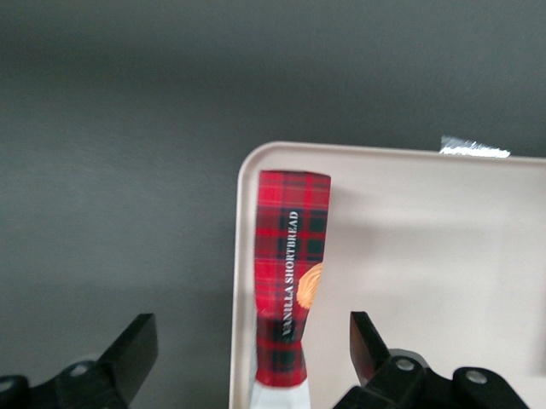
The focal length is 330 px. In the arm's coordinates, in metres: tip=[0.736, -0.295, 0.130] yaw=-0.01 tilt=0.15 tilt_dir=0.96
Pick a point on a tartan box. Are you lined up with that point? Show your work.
Tartan box: pixel (293, 273)
Spot straight below the gripper: (250, 300)
Error right in the image ~ 0.023 m
Error up in the image ~ 0.017 m
Image right, in the arm's axes = (cos(yaw), sin(yaw)) = (cos(-0.01), sin(-0.01)) = (1.000, -0.010)
Image up, in the arm's axes = (-sin(yaw), cos(yaw)) = (0.010, 1.000)
Move = error right * image right + error up * image up = 0.023 * (1.000, -0.010) + 0.017 * (0.010, 1.000) = (0.023, 0.017) m
Target = tip + move = (0.736, -0.295) + (0.023, 0.017) = (0.759, -0.278) m
Distance to move = sqrt(0.023**2 + 0.017**2) = 0.029 m
Lined up (within 0.02 m)? 0.029 >= 0.02, so no
